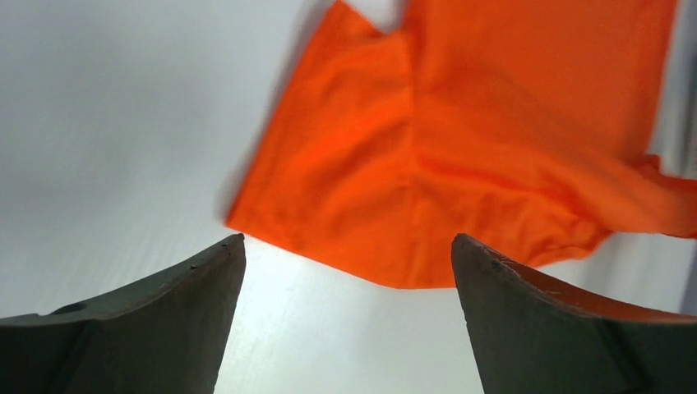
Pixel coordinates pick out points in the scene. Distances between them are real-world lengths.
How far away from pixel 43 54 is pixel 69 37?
0.50 inches

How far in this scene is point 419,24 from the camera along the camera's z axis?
9.58 inches

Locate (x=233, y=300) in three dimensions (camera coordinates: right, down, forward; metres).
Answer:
(-0.045, 0.039, 0.134)

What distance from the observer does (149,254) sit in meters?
0.18

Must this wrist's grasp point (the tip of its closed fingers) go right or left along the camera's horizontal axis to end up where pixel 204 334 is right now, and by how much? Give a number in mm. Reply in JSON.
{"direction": "left", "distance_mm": 43}

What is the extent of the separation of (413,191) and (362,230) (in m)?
0.05

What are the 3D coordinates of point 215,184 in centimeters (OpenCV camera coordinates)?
(-7.3, -0.7, 19.1)

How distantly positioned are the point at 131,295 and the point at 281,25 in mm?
169

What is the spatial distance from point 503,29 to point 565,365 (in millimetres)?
300

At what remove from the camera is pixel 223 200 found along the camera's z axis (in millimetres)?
195

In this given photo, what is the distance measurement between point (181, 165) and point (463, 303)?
149 millimetres

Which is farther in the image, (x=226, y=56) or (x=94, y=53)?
(x=226, y=56)

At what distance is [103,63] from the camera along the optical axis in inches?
6.25

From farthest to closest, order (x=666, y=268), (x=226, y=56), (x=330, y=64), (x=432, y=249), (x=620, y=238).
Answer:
(x=666, y=268), (x=620, y=238), (x=432, y=249), (x=330, y=64), (x=226, y=56)

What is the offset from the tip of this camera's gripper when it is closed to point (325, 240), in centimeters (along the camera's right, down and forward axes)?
(-1.5, 0.9, 8.0)

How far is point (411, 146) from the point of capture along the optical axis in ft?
0.84

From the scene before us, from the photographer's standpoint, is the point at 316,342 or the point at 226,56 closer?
the point at 226,56

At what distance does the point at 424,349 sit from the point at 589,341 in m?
0.26

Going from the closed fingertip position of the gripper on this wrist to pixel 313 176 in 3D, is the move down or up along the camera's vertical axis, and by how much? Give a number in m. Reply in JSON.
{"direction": "up", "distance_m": 0.032}

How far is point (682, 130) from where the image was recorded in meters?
0.56

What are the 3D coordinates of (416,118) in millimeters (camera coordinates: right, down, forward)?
(47, -57, 255)

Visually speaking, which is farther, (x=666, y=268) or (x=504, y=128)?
(x=666, y=268)

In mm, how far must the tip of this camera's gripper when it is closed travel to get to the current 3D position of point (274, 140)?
85

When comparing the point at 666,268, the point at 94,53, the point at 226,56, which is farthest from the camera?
the point at 666,268

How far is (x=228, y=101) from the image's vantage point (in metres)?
0.19

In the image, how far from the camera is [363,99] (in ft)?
0.75

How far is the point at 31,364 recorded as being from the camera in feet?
0.17
